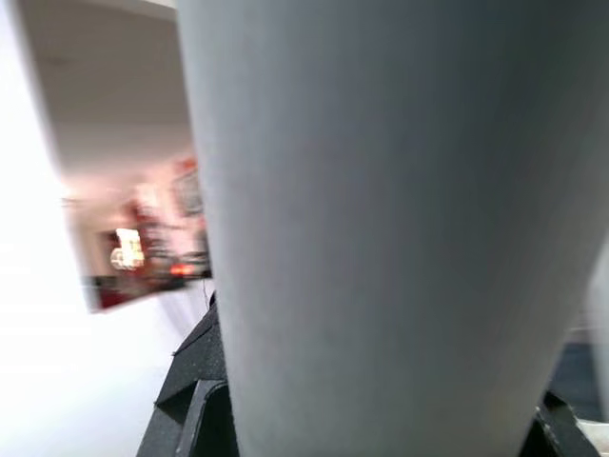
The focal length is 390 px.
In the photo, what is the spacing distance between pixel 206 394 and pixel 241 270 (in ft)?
0.084

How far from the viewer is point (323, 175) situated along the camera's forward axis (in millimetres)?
45

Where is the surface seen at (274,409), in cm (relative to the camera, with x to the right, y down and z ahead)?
(-0.5, 2.9, 6.0)

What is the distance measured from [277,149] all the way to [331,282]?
1.7 centimetres

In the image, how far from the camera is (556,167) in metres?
0.043

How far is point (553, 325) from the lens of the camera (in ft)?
0.178

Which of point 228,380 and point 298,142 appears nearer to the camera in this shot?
point 298,142

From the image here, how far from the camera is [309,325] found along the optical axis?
0.051m

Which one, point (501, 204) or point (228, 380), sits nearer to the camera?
point (501, 204)

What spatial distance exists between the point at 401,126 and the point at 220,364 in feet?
0.172

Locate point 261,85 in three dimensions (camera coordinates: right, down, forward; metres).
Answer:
(-0.005, -0.016, 0.043)

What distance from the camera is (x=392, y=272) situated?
4.6cm

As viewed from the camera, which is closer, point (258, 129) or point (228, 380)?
point (258, 129)

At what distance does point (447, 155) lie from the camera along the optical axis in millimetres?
41

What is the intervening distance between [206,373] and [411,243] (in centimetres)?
4.5

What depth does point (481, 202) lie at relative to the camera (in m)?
0.043

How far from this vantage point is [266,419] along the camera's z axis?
0.061m

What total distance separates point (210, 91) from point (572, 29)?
1.57 inches

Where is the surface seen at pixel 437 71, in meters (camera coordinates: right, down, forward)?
(0.013, -0.015, 0.039)

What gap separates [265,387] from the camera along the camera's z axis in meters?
0.059

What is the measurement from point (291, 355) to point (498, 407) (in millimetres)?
33
